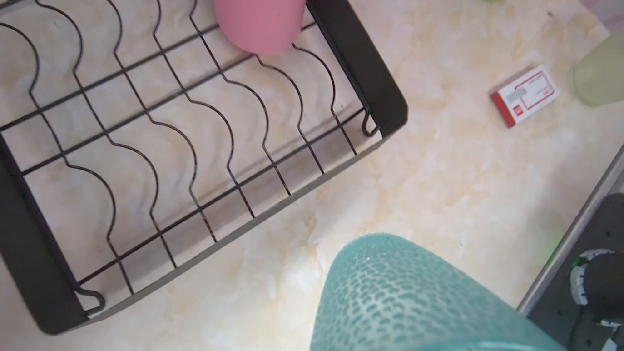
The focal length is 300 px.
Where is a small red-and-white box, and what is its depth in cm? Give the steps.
Location: (529, 92)
Edge pixels: (515, 79), (535, 112)
Size in pixels = √((535 − 515)² + (112 − 79)²) = 39 px
Actual size ≈ 4.0 cm
Depth = focal length × actual size / size in pixels = 300 × 4.0 / 39 = 30.8 cm
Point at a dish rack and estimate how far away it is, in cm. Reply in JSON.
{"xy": [132, 139], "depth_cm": 25.0}
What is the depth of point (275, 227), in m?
0.281
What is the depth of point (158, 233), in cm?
24.5
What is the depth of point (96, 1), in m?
0.261
